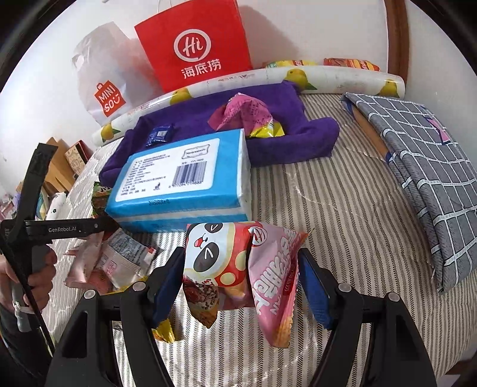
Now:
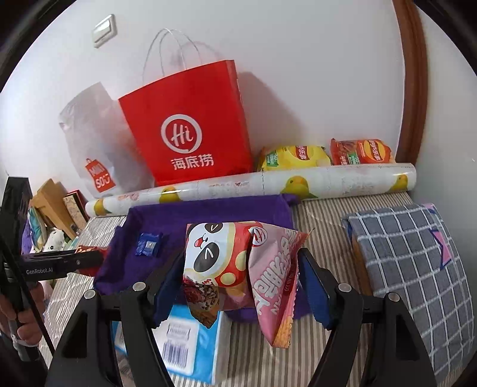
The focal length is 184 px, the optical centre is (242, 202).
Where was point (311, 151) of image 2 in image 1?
[306, 63]
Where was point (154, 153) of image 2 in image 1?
[166, 66]
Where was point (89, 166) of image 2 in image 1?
[100, 92]
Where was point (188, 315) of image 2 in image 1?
[206, 138]
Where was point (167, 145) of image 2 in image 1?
[179, 56]
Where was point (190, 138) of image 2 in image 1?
[200, 47]
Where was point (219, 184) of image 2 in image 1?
[228, 78]
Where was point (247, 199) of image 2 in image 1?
[254, 88]
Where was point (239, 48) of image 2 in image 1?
out of view
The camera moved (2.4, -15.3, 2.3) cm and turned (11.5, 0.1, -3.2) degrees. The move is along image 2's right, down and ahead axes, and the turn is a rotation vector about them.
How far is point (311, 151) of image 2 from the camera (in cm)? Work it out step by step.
Match in image 1: (306, 63)
Lens distortion: too large to triangulate
Depth by eye ≈ 38.7 cm
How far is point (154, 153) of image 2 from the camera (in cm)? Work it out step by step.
Match in image 1: (166, 66)
Lens distortion: too large to triangulate
Depth by eye ≈ 34.8 cm
